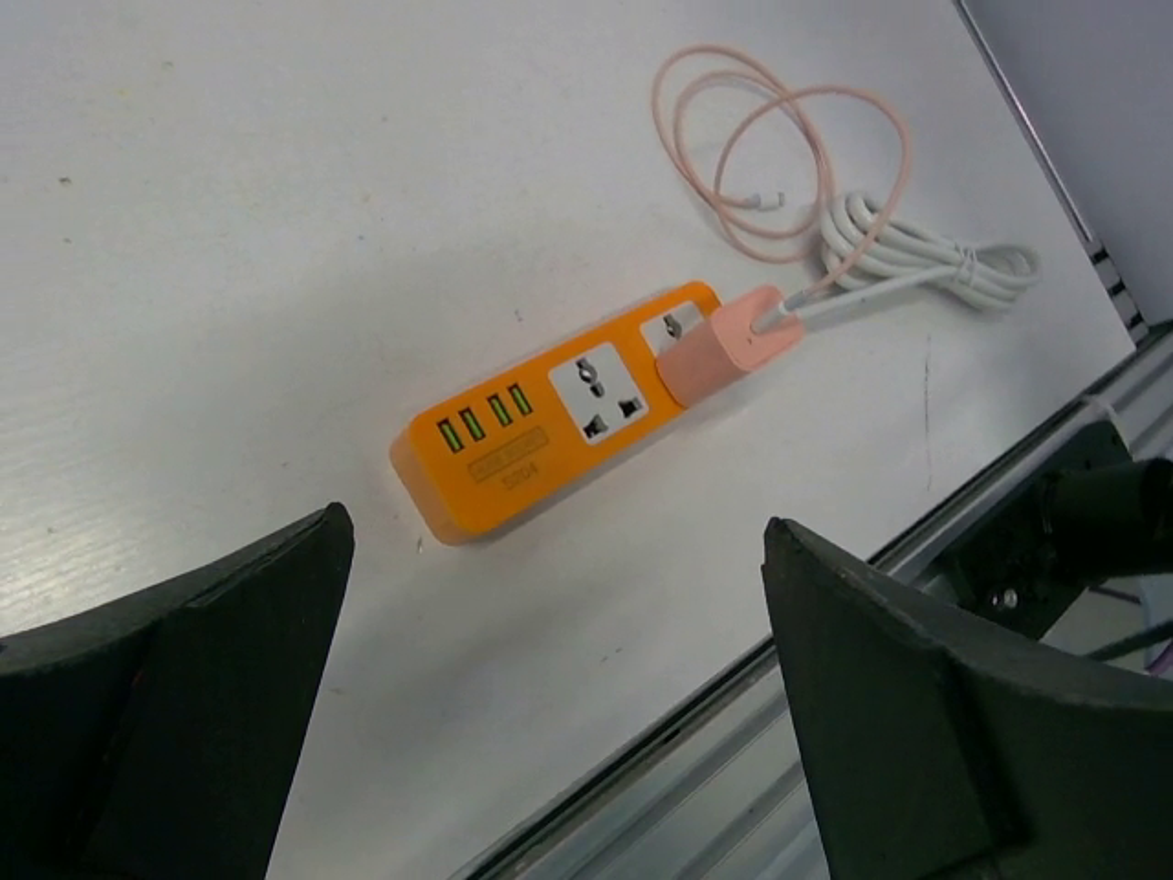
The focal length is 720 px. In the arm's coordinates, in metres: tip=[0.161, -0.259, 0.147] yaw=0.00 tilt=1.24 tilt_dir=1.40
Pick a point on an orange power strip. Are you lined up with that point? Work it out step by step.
Orange power strip: at (486, 453)
Spot straight below the gripper: (403, 594)
Gap right in the picture ≈ 0.019 m
Gap up in the picture ≈ 0.049 m
Picture right, in the arm's axes = (cos(yaw), sin(yaw)) = (cos(0.00), sin(0.00)) = (1.000, 0.000)
Picture up, in the arm's axes = (-sin(yaw), cos(yaw)) = (0.000, 1.000)
Move = gap right × picture right + gap up × picture up = 0.019 × (1.000, 0.000) + 0.049 × (0.000, 1.000) = (0.019, 0.049) m
Target = tip + move = (0.161, -0.259) + (0.019, 0.049) = (0.180, -0.210) m
Length of the move = √(0.019² + 0.049²) = 0.053 m
Lined up (within 0.02 m)? 0.053 ≥ 0.02, so no
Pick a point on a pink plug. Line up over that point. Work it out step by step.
Pink plug: at (723, 349)
Spot straight below the gripper: (403, 594)
Gap right in the picture ≈ 0.093 m
Gap up in the picture ≈ 0.088 m
Picture right, in the arm's axes = (cos(yaw), sin(yaw)) = (cos(0.00), sin(0.00)) = (1.000, 0.000)
Picture up, in the arm's axes = (-sin(yaw), cos(yaw)) = (0.000, 1.000)
Move = gap right × picture right + gap up × picture up = 0.093 × (1.000, 0.000) + 0.088 × (0.000, 1.000) = (0.093, 0.088) m
Target = tip + move = (0.161, -0.259) + (0.093, 0.088) = (0.254, -0.171) m
Length of the move = √(0.093² + 0.088²) = 0.128 m
Lined up to begin with (within 0.02 m)? 0.128 ≥ 0.02, so no
